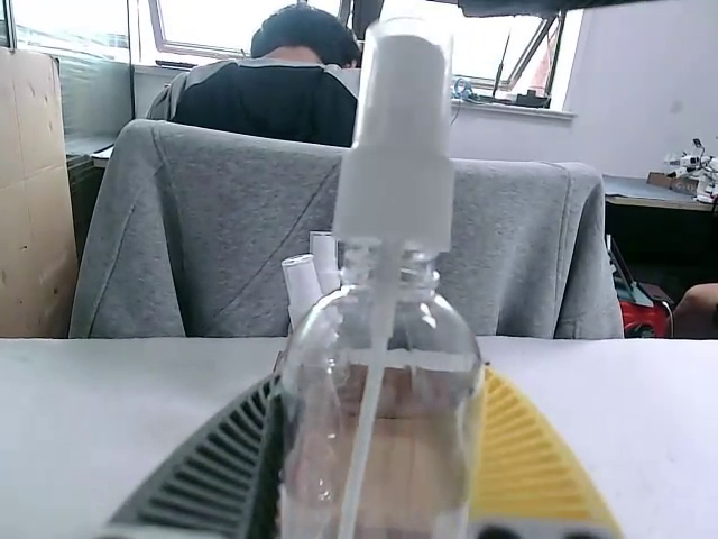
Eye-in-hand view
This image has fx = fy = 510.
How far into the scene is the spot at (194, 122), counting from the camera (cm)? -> ~66.8 centimeters.
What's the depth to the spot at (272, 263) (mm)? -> ~453 millimeters.
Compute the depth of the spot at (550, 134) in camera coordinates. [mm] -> ~2104 millimeters.
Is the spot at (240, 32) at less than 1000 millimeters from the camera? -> No.
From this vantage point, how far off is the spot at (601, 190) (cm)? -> ~50.8 centimeters.
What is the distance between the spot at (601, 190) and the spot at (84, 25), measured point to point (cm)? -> ~129.1 centimeters.
